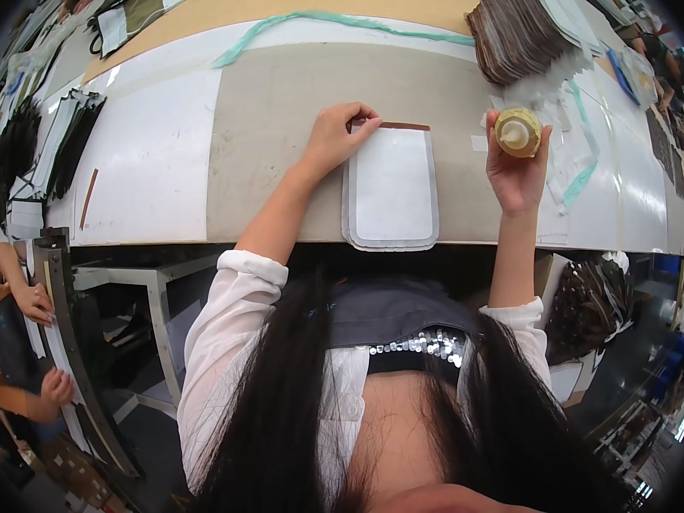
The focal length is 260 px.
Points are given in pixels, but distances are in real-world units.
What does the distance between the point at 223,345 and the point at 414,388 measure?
0.198 m

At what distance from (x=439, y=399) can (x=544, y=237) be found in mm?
423

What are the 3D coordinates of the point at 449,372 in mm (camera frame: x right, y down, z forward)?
(105, 113, 224)

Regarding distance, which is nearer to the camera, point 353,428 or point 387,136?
point 353,428

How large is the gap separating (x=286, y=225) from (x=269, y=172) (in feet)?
0.332

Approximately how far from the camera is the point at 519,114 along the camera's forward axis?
0.658 feet

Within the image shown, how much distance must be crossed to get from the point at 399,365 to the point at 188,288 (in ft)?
1.970

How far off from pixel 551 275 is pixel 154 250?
1335mm

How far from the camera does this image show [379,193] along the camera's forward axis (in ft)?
1.197

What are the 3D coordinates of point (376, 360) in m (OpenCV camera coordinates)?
(0.034, 0.102, 0.243)

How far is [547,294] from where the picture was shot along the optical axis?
1.497 feet

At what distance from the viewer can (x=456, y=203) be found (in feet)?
1.327

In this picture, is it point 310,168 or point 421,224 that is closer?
point 310,168

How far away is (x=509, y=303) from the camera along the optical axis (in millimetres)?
347

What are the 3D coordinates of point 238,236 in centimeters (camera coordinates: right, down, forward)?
(-16.1, -3.1, 38.6)

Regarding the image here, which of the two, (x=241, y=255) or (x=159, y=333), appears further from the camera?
(x=159, y=333)

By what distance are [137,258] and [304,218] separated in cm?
98.1

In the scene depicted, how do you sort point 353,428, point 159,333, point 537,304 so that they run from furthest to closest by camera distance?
point 159,333, point 537,304, point 353,428

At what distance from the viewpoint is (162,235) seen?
1.275ft

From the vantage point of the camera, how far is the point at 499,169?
0.289 metres

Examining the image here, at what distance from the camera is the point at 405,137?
1.174 feet

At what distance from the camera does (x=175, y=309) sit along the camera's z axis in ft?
1.846

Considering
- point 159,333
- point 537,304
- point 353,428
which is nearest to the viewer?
point 353,428
